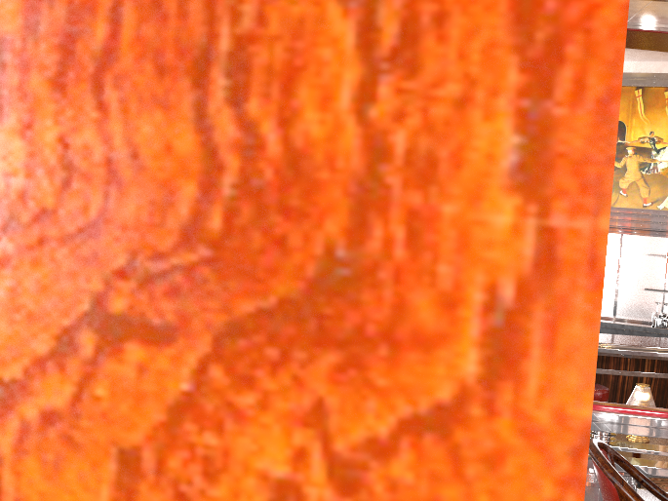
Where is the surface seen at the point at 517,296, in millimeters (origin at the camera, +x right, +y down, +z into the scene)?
(91, 23, 428)

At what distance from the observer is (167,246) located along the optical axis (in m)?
0.47

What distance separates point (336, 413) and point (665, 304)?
9500mm

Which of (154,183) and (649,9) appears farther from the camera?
(649,9)

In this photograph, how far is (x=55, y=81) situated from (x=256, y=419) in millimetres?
217

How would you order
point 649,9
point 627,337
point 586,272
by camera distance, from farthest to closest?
point 627,337 > point 649,9 > point 586,272

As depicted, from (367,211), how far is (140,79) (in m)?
0.14

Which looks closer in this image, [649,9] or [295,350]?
[295,350]

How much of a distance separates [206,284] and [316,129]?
0.10 meters

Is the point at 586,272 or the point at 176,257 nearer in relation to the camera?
the point at 586,272

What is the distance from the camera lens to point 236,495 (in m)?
0.46

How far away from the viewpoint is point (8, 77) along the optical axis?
49 cm

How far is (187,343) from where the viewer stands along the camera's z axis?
1.53ft

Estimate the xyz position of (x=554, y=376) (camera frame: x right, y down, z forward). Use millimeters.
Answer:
(109, 62, 424)

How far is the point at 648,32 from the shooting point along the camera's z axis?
22.6ft

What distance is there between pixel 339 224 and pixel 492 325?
0.09 metres

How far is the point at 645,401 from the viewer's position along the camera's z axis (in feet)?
12.5

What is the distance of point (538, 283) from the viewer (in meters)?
0.42

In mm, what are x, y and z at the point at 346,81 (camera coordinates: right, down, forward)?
(7, -87, 445)

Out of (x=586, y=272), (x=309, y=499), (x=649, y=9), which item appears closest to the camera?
(x=586, y=272)

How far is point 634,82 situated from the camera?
9274mm

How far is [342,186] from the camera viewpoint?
1.47 feet

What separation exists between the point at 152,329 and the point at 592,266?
23cm
